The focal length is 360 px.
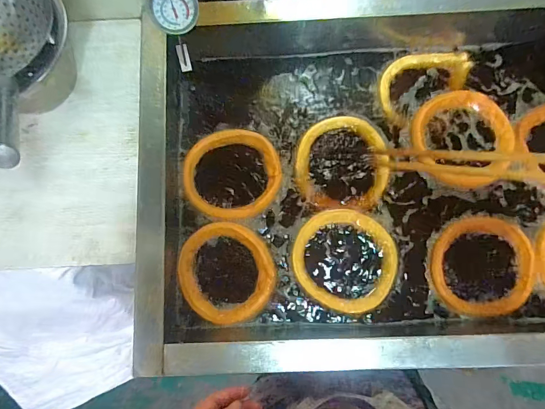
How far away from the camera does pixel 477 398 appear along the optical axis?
3.938 ft

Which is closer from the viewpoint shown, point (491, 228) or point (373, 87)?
point (491, 228)

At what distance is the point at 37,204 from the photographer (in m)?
0.574

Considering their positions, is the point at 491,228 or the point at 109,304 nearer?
the point at 491,228

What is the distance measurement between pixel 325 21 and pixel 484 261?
482mm

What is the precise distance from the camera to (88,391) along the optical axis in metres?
0.819

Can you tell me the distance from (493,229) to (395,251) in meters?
0.162

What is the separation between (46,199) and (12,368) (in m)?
0.429

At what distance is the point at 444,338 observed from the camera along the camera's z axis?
480mm

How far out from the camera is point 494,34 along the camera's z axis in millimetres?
679

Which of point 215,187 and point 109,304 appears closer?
point 215,187

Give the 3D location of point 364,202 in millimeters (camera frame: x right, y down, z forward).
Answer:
(153, -3, 608)

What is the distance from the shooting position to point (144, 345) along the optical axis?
1.568 feet

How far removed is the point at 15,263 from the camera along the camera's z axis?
566 mm

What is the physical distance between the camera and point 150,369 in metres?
0.468

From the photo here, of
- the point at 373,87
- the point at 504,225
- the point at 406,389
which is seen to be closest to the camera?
the point at 406,389

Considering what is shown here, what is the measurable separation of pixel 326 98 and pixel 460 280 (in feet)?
1.247

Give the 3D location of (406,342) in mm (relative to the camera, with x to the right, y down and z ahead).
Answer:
(180, 187, 482)

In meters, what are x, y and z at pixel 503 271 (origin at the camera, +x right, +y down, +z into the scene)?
(0.366, 0.107, 0.576)

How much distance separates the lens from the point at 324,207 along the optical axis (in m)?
0.607

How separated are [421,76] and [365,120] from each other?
0.132 metres

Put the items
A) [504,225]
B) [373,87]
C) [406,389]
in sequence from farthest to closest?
[373,87], [504,225], [406,389]

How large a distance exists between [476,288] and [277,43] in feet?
1.746
